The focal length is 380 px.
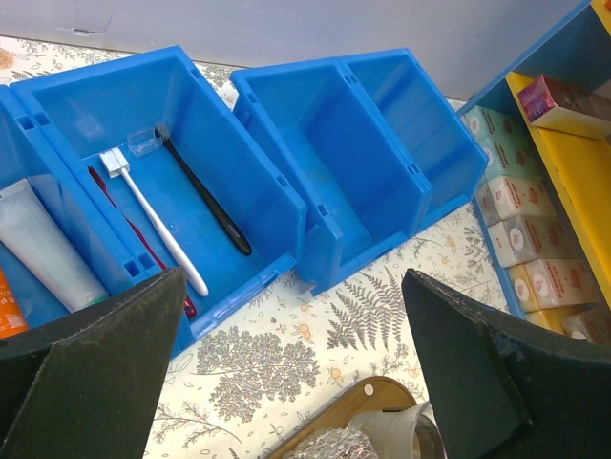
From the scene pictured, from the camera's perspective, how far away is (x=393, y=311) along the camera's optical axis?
1.574 feet

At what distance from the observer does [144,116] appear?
1.295ft

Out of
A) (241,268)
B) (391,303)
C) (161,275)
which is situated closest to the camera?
(161,275)

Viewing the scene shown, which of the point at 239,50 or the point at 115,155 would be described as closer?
the point at 115,155

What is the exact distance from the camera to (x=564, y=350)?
69 millimetres

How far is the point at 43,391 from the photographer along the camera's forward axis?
0.067m

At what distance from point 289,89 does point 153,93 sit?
0.156m

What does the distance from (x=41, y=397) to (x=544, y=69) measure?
740mm

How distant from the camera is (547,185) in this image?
63.5cm

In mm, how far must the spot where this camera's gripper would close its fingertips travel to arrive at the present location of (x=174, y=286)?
46

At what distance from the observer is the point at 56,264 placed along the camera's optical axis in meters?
0.320

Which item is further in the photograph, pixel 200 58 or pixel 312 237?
pixel 200 58

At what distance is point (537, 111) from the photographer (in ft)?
1.718

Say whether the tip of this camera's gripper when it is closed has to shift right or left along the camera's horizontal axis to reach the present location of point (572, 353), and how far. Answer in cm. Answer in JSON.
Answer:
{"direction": "right", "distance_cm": 5.1}

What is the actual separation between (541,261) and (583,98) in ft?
0.845

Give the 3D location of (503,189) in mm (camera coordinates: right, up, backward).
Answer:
(323, 68, -584)

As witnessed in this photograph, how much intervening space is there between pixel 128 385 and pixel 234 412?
0.284 metres

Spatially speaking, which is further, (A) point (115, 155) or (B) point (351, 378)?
(B) point (351, 378)

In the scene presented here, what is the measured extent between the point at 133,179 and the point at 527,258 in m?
0.549

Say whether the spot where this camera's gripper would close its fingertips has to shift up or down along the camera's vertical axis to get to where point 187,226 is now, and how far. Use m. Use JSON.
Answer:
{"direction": "up", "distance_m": 0.025}

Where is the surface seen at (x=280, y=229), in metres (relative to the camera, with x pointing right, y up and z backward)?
(-0.018, 0.003, -0.378)

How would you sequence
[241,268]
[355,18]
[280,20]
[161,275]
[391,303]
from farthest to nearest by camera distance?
[355,18], [280,20], [391,303], [241,268], [161,275]

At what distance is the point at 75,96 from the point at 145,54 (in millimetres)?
73

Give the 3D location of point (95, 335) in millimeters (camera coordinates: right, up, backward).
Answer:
(-46, -23, -84)

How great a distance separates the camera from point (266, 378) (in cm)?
37.9

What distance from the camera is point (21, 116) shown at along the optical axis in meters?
0.271

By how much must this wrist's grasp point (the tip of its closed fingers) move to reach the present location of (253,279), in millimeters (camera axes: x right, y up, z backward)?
(-41, -26, -208)
